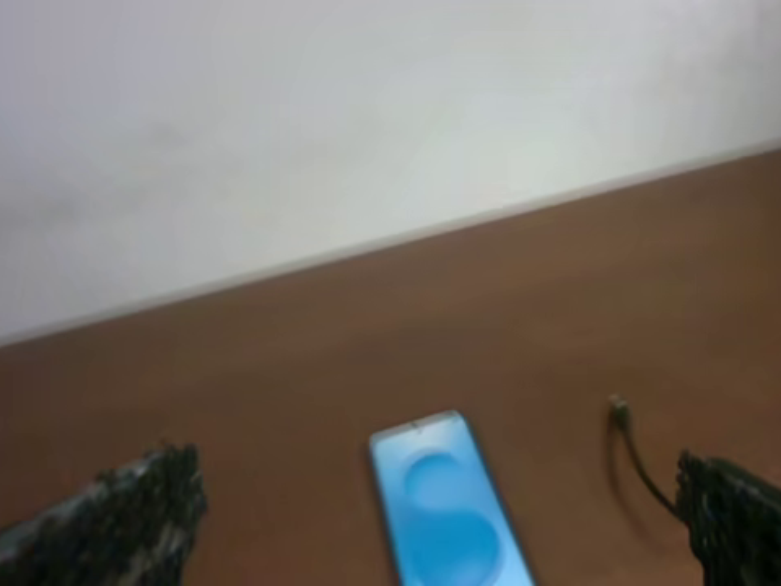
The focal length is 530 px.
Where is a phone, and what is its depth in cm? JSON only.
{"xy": [456, 547], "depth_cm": 32.9}
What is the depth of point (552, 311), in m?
0.504
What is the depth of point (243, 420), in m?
0.429
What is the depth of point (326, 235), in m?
0.595
